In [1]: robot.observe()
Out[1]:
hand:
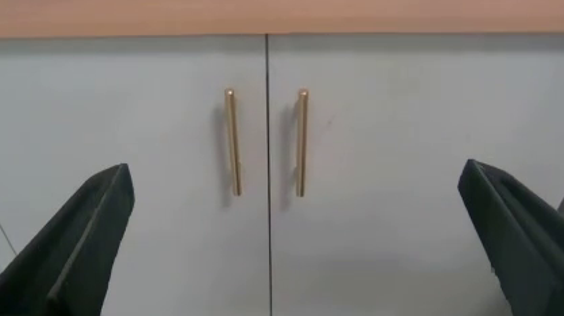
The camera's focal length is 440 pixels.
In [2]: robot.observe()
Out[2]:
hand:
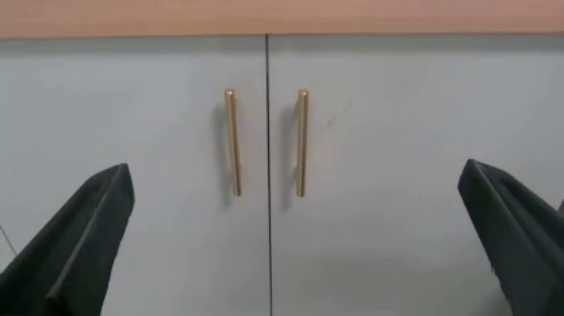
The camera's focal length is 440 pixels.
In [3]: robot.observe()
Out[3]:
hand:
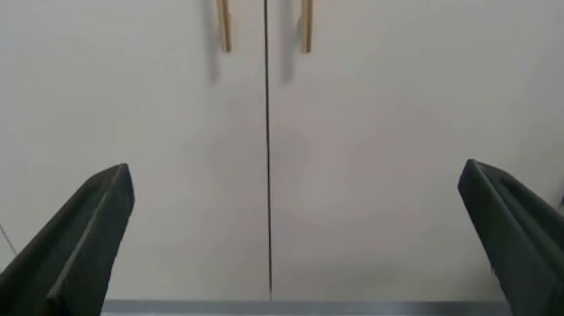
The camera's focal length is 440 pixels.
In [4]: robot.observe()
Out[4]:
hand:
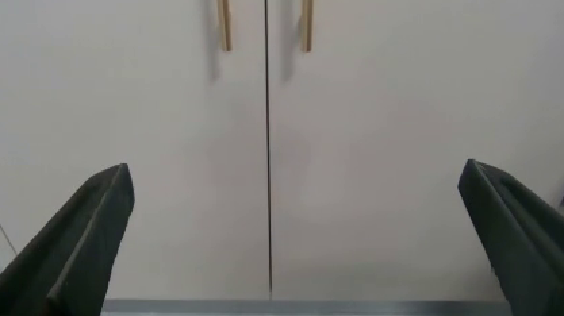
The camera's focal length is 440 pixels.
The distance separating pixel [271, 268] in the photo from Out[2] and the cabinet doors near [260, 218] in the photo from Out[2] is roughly 5 in.
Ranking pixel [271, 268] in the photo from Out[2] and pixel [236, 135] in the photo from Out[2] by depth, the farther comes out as pixel [271, 268] in the photo from Out[2].
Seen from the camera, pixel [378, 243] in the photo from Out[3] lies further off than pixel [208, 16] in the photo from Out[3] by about 8 in.
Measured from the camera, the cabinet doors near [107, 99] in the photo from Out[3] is 21 in away.
